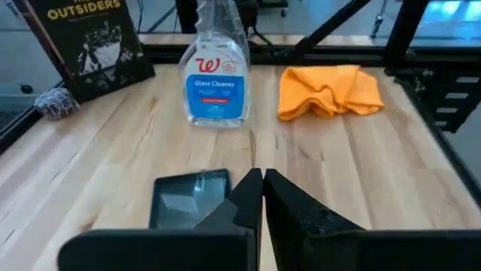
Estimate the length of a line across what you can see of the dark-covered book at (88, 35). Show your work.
Physical span ≈ 17.8 cm
Edge pixels: (46, 53), (130, 18)
Span in the image = sqrt((130 - 46)^2 + (53 - 18)^2) = 91 px
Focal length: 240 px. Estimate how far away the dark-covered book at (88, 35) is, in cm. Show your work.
Depth = focal length * physical span / span in the image = 240 * 17.8 / 91 = 46.9 cm
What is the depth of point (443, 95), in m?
0.575
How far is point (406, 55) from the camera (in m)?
0.543
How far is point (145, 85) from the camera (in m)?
0.546
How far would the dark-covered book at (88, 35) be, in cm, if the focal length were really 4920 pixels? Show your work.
Depth = focal length * physical span / span in the image = 4920 * 17.8 / 91 = 962.4 cm
